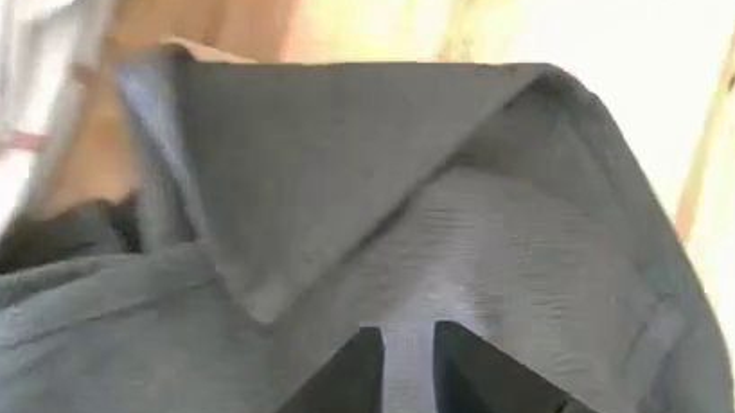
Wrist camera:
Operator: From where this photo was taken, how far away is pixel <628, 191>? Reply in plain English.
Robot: Relative to the camera, pixel <628, 191> sits at a depth of 225 mm.
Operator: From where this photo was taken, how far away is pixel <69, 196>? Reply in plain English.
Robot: Relative to the camera, pixel <69, 196> sits at a depth of 218 mm.
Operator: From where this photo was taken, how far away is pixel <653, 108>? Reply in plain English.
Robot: Relative to the camera, pixel <653, 108> sits at a depth of 234 mm.
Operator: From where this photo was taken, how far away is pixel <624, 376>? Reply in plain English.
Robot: Relative to the camera, pixel <624, 376> sits at a depth of 209 mm.
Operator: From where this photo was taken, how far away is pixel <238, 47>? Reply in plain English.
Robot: Relative to the camera, pixel <238, 47> sits at a depth of 227 mm.
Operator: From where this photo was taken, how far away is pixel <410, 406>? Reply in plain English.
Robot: Relative to the camera, pixel <410, 406> sits at a depth of 182 mm.
